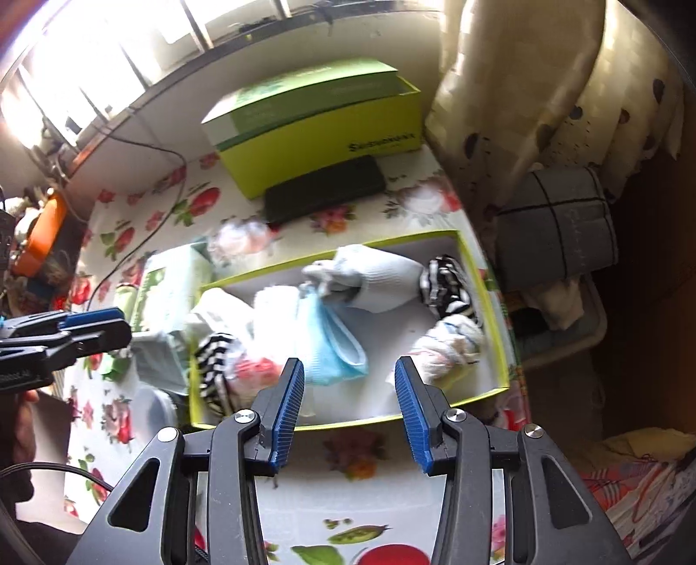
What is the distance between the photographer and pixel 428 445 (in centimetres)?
7.0

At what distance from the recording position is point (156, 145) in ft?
1.280

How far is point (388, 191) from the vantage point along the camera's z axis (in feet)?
1.040

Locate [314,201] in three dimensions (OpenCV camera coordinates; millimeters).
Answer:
(-42, -119, 322)

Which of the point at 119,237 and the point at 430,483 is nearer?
the point at 430,483

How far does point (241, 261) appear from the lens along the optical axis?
31.8cm

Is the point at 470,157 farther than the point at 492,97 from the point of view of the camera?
Yes

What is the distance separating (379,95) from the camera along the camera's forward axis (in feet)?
0.850

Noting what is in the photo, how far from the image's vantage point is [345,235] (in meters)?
0.301

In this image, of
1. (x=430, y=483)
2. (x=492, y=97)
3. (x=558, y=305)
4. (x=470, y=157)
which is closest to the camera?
(x=430, y=483)

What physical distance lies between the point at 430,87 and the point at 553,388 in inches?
29.90

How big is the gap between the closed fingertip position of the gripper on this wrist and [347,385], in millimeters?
107

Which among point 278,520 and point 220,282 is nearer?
point 278,520

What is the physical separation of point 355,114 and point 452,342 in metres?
0.286

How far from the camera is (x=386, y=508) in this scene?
17.7 centimetres

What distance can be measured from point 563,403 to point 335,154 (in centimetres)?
79.9

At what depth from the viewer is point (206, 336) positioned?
0.758 ft

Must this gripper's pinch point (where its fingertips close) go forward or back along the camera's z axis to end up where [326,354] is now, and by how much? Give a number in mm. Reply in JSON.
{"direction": "forward", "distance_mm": 77}

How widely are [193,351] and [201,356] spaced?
3.5 centimetres

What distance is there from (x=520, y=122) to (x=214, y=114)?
15.81 inches

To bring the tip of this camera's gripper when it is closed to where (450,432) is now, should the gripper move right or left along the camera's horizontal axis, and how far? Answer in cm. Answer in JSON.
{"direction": "right", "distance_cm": 3.1}

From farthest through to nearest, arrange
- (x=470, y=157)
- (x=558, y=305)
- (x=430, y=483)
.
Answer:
(x=558, y=305), (x=470, y=157), (x=430, y=483)

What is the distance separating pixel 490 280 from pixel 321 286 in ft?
0.534

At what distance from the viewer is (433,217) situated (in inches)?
11.35

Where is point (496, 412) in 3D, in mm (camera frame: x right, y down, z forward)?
(131, 102, 193)

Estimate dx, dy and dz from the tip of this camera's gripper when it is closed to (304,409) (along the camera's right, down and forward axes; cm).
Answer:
(-3.6, 5.6, 7.3)

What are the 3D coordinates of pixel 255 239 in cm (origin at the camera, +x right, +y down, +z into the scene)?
(-11.9, -7.3, 32.8)
